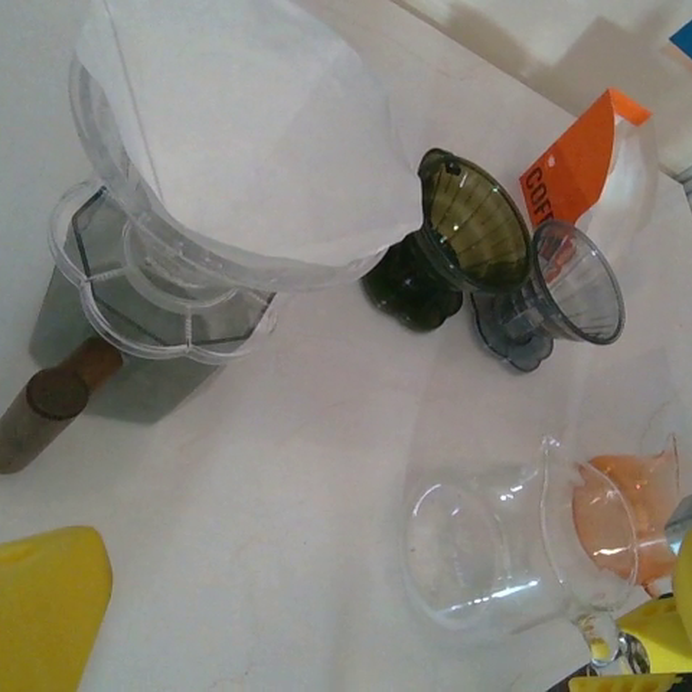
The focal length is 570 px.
the brown handle located at (56, 392) forward distance from tips along the approach axis - 91 millimeters.
the brown handle located at (56, 392) side relative to gripper (left/right) - Left.
